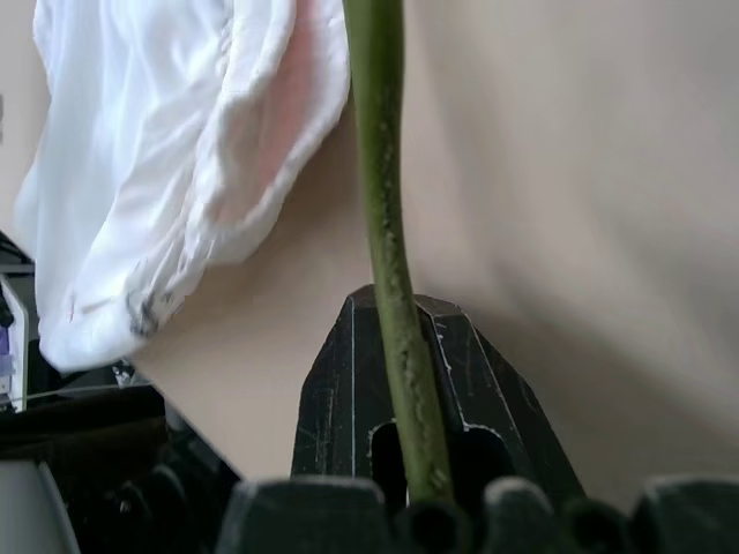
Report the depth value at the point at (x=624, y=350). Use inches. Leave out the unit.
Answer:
3.4
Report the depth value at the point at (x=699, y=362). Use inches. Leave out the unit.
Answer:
3.1
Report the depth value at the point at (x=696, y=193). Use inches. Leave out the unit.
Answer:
3.1
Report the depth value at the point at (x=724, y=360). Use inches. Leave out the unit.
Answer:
3.0
